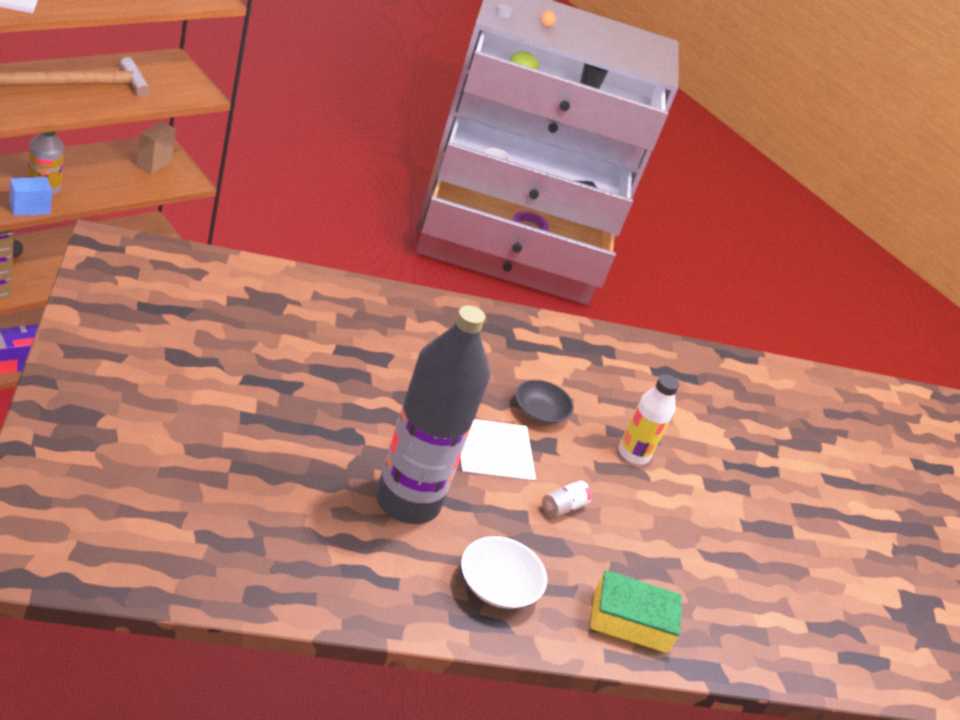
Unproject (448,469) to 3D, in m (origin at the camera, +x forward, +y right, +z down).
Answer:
(1.533, -0.039, 0.134)

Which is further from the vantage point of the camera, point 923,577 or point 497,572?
point 923,577

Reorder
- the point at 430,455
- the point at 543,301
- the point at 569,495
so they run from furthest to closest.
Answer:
the point at 543,301 → the point at 569,495 → the point at 430,455

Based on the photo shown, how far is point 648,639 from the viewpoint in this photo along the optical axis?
4.998ft

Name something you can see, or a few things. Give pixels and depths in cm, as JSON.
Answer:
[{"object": "bottle", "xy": [649, 421], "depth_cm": 173.5}, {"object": "sponge", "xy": [636, 611], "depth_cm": 151.8}]

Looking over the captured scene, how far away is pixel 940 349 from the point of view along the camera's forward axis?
3.932 metres

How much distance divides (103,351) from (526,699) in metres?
1.231

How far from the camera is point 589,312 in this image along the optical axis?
3565 millimetres

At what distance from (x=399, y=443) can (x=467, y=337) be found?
0.180 metres

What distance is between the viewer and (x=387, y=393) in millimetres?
1755

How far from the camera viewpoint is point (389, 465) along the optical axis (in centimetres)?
155.1

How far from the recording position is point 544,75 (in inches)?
124.13

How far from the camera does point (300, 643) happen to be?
140.8 centimetres

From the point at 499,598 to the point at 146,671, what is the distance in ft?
3.462

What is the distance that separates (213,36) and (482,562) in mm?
3078

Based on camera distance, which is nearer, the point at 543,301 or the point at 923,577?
the point at 923,577

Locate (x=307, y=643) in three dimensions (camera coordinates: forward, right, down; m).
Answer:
(1.409, -0.194, 0.319)

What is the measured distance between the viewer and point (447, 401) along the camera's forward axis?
144.8 centimetres
